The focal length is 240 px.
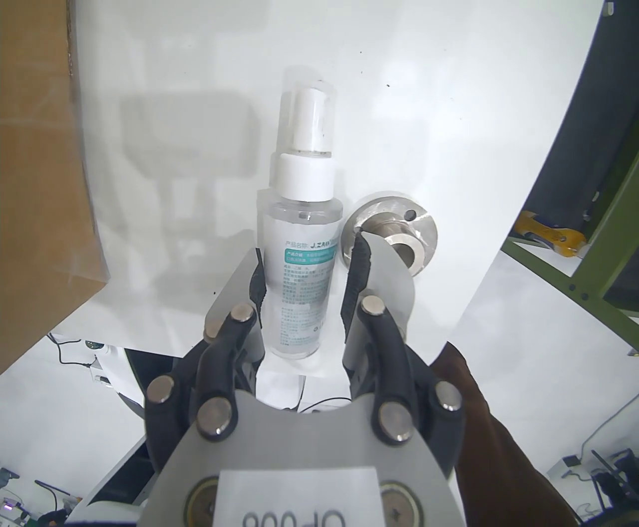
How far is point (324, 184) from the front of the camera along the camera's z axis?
108mm

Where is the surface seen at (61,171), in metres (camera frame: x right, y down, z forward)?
(-0.131, -0.046, 0.120)

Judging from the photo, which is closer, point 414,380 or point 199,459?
point 199,459

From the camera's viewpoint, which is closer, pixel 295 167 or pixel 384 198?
pixel 295 167

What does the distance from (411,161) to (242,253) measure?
113mm

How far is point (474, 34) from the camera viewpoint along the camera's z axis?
0.095m

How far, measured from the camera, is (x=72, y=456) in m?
1.709

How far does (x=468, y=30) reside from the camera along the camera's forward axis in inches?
3.73

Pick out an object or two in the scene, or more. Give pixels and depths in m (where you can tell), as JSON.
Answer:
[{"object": "clear spray bottle", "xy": [299, 240]}, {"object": "round metal flange", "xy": [394, 230], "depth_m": 0.133}]

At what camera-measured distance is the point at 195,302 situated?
176 mm

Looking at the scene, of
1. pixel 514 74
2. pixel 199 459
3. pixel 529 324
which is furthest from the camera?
pixel 529 324

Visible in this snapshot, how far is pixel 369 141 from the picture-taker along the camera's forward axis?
0.120 metres

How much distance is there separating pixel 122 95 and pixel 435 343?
0.830 ft

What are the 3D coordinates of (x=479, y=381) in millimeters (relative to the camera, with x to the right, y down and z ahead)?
(852, 620, 1126)

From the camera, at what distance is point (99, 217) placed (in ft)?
0.487

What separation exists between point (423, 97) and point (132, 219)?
178 mm

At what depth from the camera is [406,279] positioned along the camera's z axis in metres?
0.097

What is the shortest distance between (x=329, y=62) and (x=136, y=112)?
3.93 inches
